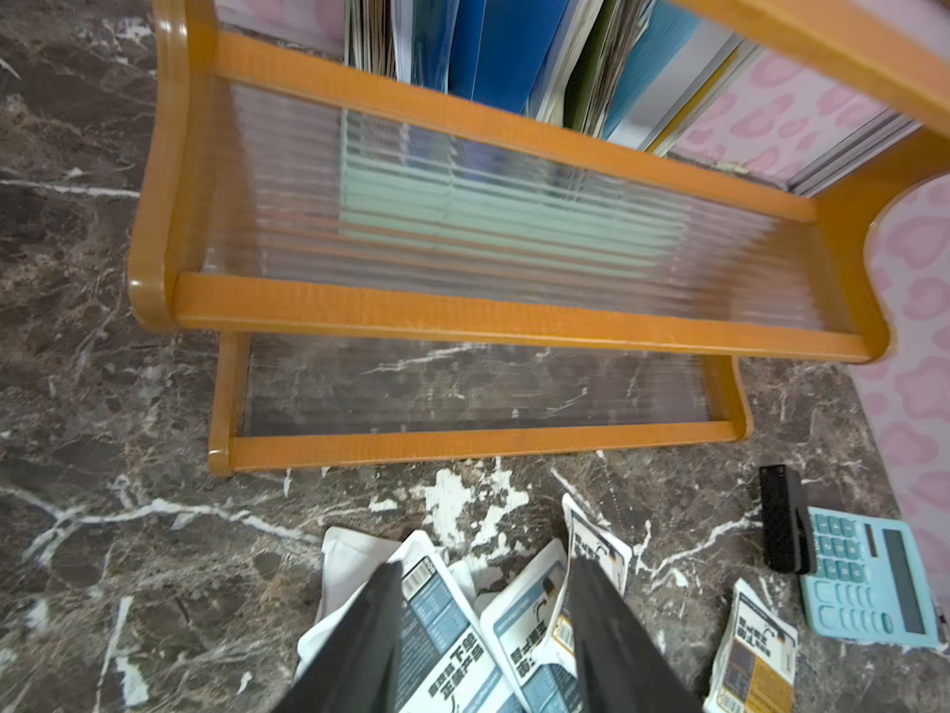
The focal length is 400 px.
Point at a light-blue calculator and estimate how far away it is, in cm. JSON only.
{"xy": [868, 600], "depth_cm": 43.3}
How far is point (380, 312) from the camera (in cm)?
18.2
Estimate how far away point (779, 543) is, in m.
0.421
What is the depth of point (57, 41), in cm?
32.1
